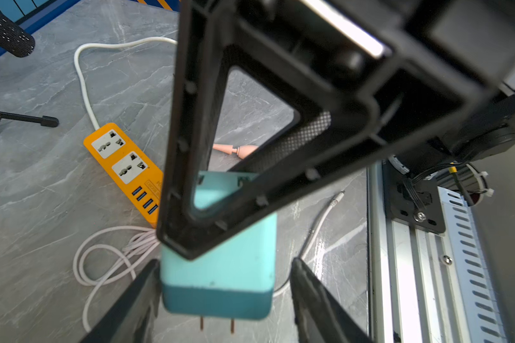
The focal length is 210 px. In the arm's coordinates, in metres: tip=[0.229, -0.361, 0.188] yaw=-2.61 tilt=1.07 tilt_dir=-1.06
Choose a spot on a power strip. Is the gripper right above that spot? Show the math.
Power strip: pixel (122, 166)
Spot straight below the gripper: (227, 268)
Gap right in the picture ≈ -0.130 m
Gap up in the picture ≈ 0.128 m
Picture right, in the arm's axes = (cos(yaw), sin(yaw)) = (cos(-2.61), sin(-2.61)) = (-0.862, -0.507)
Picture up, in the arm's axes = (-sin(yaw), cos(yaw)) = (0.507, -0.862)
Move = gap right · picture right + gap up · picture up = -0.130 · (-0.862, -0.507) + 0.128 · (0.507, -0.862) = (0.177, -0.044) m
Target = tip + move = (0.229, -0.361) + (0.177, -0.044) = (0.406, -0.405) m
Length of the move = √(0.177² + (-0.044)²) = 0.182 m
Lined up (within 0.02 m)? 0.182 ≥ 0.02, so no
